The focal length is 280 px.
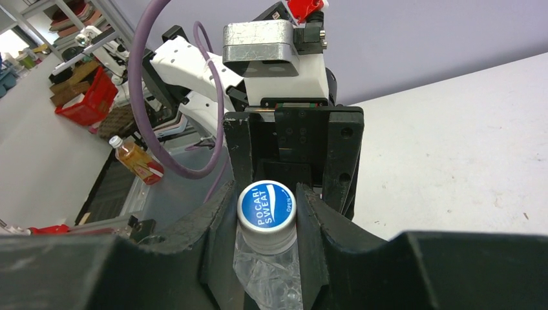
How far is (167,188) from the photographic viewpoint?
0.862 m

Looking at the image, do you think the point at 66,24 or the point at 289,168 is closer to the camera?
the point at 289,168

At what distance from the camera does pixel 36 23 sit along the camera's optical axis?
214.5cm

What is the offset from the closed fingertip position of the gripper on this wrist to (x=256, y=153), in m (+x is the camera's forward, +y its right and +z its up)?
(0.063, -0.009, 0.019)

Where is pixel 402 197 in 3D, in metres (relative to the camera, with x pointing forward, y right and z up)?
(0.568, 0.266, -0.088)

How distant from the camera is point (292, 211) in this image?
13.0 centimetres

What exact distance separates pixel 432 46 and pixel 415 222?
0.436 m

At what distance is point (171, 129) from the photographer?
1.034 metres

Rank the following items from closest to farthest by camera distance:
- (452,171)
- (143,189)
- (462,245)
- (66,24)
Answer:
(462,245) → (452,171) → (143,189) → (66,24)

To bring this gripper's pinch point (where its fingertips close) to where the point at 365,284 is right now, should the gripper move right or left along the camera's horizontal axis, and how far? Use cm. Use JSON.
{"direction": "right", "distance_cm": 1.9}

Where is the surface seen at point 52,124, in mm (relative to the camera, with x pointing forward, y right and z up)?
(2248, -1780, 245)

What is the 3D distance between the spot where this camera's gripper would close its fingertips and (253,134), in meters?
0.064

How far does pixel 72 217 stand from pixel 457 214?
8.613 feet

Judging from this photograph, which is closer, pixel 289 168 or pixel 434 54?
pixel 289 168

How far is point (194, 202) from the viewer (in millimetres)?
777

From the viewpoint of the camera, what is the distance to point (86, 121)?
7.879 ft

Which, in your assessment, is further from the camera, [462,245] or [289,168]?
[289,168]

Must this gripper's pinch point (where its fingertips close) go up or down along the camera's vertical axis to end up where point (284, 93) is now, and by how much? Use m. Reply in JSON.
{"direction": "up", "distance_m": 0.062}

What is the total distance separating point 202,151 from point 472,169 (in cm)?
71.9

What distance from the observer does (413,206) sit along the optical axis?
54.7cm

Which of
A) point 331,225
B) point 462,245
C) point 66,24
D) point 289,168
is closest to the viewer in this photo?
point 462,245

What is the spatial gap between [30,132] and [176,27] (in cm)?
232.8

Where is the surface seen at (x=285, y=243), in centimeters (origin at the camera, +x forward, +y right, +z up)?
(13.6, 0.7, -4.3)

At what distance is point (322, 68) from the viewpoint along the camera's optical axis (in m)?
0.189

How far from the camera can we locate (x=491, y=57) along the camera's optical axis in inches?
27.26

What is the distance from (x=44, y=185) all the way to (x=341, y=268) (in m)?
2.677

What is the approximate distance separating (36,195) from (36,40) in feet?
4.135
